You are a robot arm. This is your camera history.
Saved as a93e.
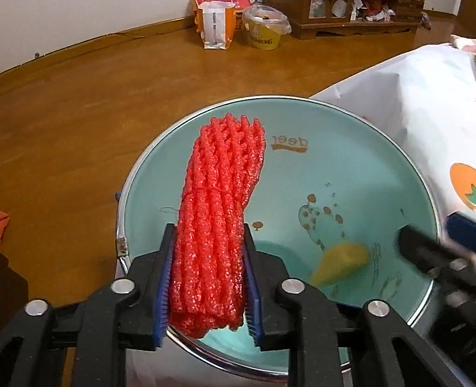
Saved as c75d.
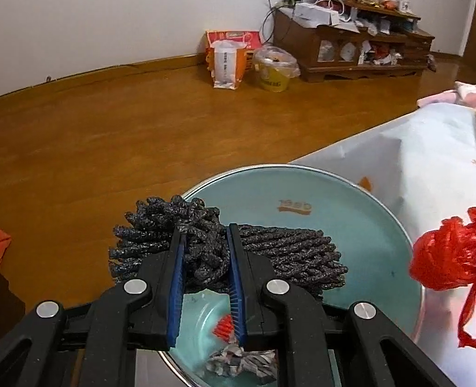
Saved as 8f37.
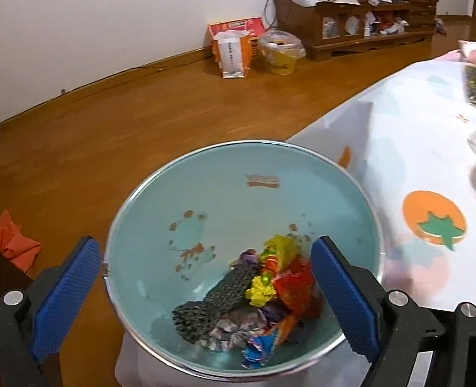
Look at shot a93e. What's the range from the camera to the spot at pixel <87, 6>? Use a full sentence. Relative to the camera, the spot at pixel <87, 6> sits at a depth of 128.4 cm.
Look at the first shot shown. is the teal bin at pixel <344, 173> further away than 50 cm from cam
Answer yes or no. no
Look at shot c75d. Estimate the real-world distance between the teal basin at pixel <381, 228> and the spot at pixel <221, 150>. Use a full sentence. The real-world distance between the teal basin at pixel <381, 228> and the spot at pixel <221, 150> is approximately 103.8 cm.
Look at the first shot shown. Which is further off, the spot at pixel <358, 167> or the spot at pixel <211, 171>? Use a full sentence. Of the spot at pixel <358, 167> and the spot at pixel <211, 171>, the camera is farther from the spot at pixel <358, 167>.
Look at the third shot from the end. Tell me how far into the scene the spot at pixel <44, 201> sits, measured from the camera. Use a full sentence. The camera sees the spot at pixel <44, 201> at a depth of 86.1 cm.
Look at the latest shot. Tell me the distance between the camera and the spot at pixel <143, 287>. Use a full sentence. The distance from the camera to the spot at pixel <143, 287> is 25.0 cm.
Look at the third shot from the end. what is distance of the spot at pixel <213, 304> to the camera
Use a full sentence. The distance between the lens and the spot at pixel <213, 304> is 8.1 cm.
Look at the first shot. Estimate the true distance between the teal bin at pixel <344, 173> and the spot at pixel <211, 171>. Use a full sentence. From the teal bin at pixel <344, 173> to the spot at pixel <211, 171> it is 18.8 cm.
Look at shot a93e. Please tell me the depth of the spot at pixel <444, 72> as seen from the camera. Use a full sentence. Judging by eye, the spot at pixel <444, 72> is 28.6 cm from the camera.
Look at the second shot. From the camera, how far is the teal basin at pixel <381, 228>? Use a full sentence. The camera sees the teal basin at pixel <381, 228> at a depth of 24.3 cm.
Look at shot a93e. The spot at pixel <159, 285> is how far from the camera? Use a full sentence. The camera is separated from the spot at pixel <159, 285> by 8.0 cm.
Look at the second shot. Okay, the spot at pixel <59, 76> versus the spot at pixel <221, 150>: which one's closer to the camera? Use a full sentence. Looking at the spot at pixel <59, 76> and the spot at pixel <221, 150>, what sits nearer the lens is the spot at pixel <221, 150>.
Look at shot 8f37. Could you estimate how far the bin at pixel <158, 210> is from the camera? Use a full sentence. Seen from the camera, the bin at pixel <158, 210> lies at a depth of 28.5 cm.
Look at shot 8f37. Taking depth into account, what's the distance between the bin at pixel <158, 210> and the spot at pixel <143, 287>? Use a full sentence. The vector from the bin at pixel <158, 210> to the spot at pixel <143, 287> has a length of 8.0 cm.
